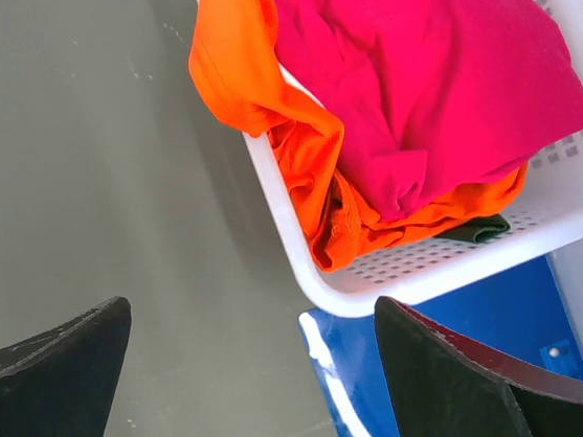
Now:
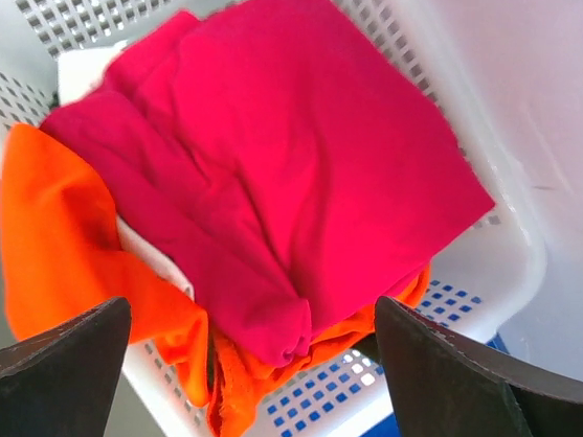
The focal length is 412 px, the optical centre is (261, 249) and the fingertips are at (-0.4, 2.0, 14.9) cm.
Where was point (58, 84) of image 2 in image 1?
out of view
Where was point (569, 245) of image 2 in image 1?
out of view
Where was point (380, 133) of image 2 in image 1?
[507, 34]
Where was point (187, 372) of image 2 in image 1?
[307, 194]
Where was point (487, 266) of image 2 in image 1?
[569, 190]
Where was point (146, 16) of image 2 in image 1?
out of view
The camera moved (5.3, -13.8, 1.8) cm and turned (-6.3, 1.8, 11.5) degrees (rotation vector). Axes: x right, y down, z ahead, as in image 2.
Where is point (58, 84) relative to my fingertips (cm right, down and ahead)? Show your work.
In image 1: out of view, so can't triangulate
Depth ≈ 27.4 cm
Right of the camera ≈ -13.7 cm
Down from the camera ≈ -11.1 cm
Offset = (right, down, depth) - fingertips = (-13.7, -11.1, 27.4) - (-0.4, 2.0, 14.9) = (-13.3, -13.1, 12.5) cm
Between the fingers? no
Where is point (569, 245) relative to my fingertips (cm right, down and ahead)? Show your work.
In image 1: out of view, so can't triangulate
Depth ≈ 25.7 cm
Right of the camera ≈ 19.6 cm
Down from the camera ≈ -0.3 cm
Offset = (right, down, depth) - fingertips = (19.6, -0.3, 25.7) - (-0.4, 2.0, 14.9) = (20.0, -2.3, 10.8) cm
Between the fingers? no
